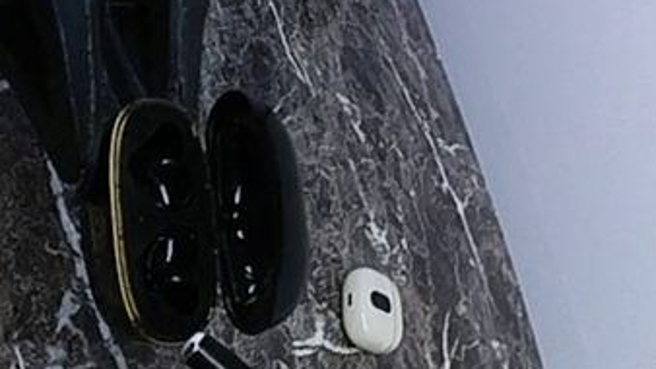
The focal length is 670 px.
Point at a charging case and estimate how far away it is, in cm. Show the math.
Position in the image: (206, 216)
Edge pixels: (110, 226), (303, 208)
Span in pixels = sqrt((303 - 110)^2 + (226 - 208)^2) = 194 px
Real span ≈ 4.1 cm
Depth = focal length * real span / span in pixels = 670 * 4.1 / 194 = 14.2 cm
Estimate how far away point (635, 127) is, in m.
0.61
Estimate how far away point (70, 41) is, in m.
0.14
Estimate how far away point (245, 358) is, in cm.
32.2
